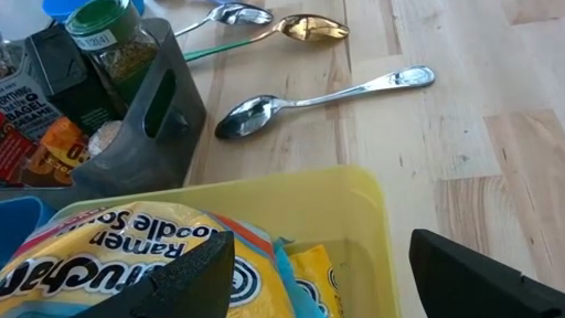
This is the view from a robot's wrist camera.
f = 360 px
Q: Suppose the picture is rotated 270 degrees counterclockwise. Is the green-lidded jar seen at (100, 20) then in the top or bottom half?
A: top
Q: If air were blown at the green-lidded jar seen at (100, 20) from the photo's middle outward, which way would the green-lidded jar seen at (100, 20) be pushed, left or right?
A: left
